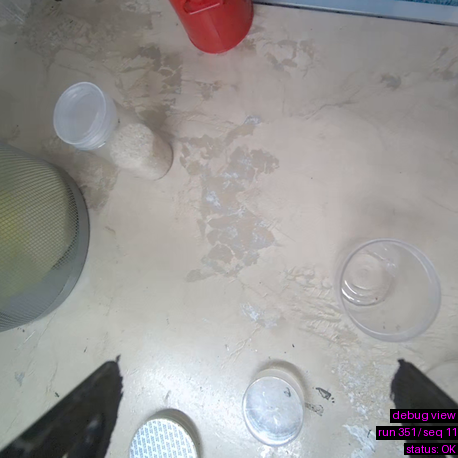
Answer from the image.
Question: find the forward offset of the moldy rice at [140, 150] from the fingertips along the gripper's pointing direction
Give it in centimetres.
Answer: approximately 23.8 cm

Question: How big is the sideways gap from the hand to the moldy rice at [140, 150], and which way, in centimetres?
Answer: 12.9 cm left

